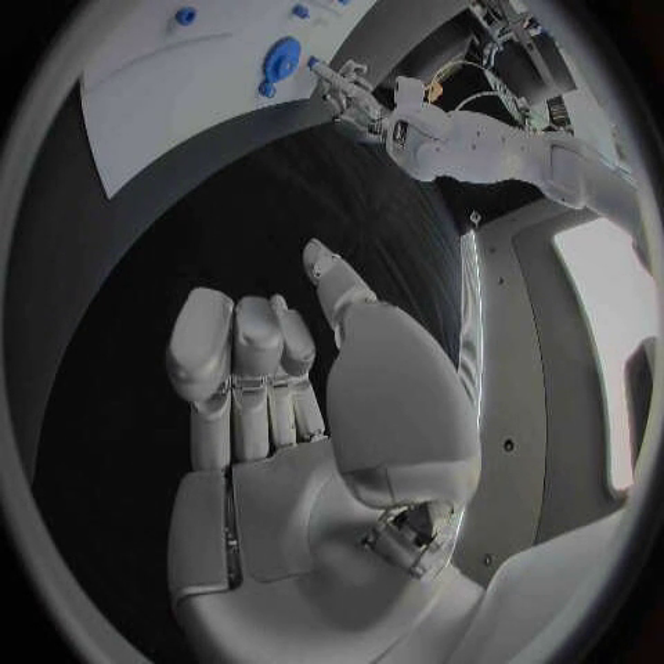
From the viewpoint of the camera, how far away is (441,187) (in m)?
2.262

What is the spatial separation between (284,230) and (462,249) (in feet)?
9.795

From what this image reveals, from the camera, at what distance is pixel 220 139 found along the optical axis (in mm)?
200

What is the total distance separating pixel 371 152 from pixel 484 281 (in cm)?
188.1

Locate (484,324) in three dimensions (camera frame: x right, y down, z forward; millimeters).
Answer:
(1685, -63, 1574)

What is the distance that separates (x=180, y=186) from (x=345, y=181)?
93.4 cm

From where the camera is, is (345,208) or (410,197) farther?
(410,197)

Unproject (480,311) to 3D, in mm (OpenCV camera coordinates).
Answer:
(1735, -179, 1683)

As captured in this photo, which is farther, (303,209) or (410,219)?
(410,219)

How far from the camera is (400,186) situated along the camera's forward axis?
1343 millimetres

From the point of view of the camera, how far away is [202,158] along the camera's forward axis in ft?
0.654

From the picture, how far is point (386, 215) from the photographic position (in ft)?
3.693

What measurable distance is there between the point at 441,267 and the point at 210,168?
6.490ft

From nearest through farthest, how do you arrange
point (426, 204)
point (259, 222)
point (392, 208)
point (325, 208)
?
point (259, 222) → point (325, 208) → point (392, 208) → point (426, 204)

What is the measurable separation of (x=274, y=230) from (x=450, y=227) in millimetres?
2592

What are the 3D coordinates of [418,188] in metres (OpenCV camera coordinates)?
(0.957, -1.195, 1.600)

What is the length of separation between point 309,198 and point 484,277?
238.4 cm

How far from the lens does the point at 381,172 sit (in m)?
1.182

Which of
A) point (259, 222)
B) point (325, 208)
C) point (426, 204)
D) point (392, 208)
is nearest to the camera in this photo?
point (259, 222)

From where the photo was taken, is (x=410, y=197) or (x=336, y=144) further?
(x=410, y=197)

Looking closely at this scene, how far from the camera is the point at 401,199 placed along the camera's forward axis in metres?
1.307

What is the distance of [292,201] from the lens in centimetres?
70.3

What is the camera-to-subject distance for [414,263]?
4.161 ft
